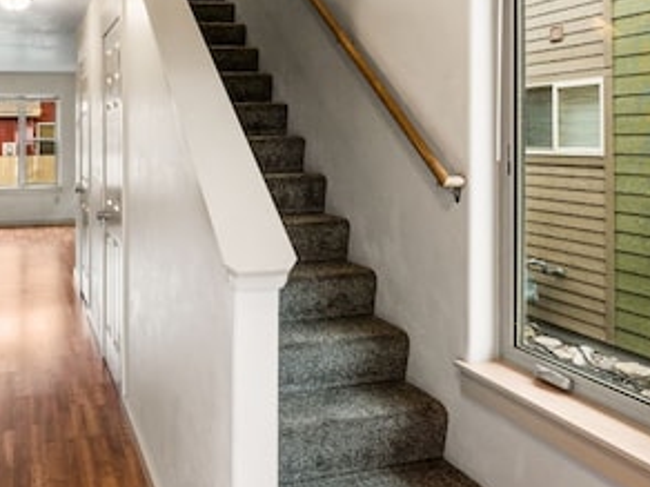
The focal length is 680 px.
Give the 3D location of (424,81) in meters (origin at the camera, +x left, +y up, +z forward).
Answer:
(-0.34, 0.59, 2.47)

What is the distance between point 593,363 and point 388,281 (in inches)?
33.8

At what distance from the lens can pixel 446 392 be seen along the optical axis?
2.52 m

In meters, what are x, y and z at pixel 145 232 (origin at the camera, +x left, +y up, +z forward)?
(0.76, 0.05, 2.80)

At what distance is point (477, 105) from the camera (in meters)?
2.27

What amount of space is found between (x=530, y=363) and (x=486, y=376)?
0.45ft

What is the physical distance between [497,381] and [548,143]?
747 mm

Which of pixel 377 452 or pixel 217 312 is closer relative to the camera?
pixel 217 312

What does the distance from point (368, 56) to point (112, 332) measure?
2262 millimetres

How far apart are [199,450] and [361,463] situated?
2.20 ft

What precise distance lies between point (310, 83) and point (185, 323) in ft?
5.40

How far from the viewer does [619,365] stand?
2080mm

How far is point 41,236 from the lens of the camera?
952 centimetres

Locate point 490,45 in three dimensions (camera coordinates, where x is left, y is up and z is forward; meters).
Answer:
(-0.52, 0.64, 2.25)

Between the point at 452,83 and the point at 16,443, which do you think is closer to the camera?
the point at 452,83

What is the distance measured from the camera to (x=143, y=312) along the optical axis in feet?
9.53

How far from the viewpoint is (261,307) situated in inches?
63.6

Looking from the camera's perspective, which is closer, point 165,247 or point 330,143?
point 165,247

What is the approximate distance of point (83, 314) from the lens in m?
5.35

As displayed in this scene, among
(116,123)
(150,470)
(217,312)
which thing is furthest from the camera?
(116,123)

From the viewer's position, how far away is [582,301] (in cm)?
219

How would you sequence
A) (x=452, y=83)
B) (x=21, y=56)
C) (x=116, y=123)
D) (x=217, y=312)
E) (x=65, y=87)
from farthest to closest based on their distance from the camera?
(x=65, y=87), (x=21, y=56), (x=116, y=123), (x=452, y=83), (x=217, y=312)

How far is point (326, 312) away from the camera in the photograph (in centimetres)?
283
